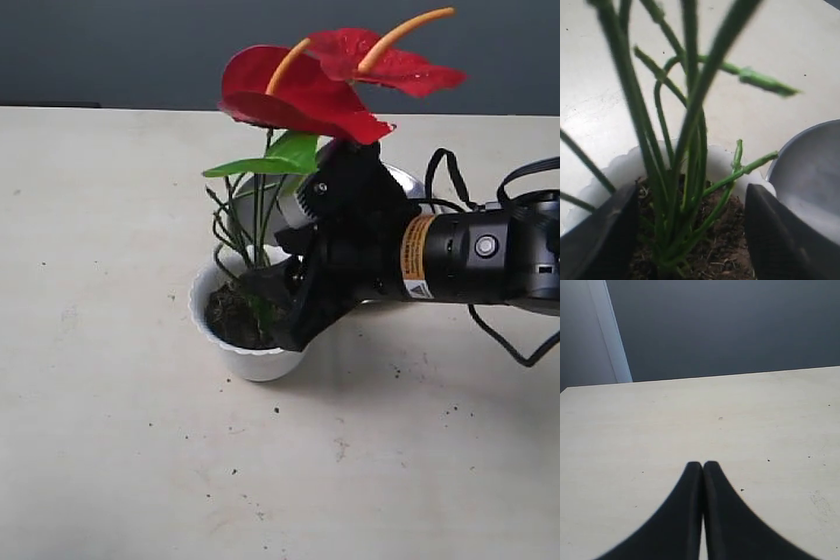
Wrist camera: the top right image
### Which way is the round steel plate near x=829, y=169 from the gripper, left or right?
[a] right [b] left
[a]

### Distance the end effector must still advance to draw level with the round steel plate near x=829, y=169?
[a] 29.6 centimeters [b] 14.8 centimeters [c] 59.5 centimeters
[b]

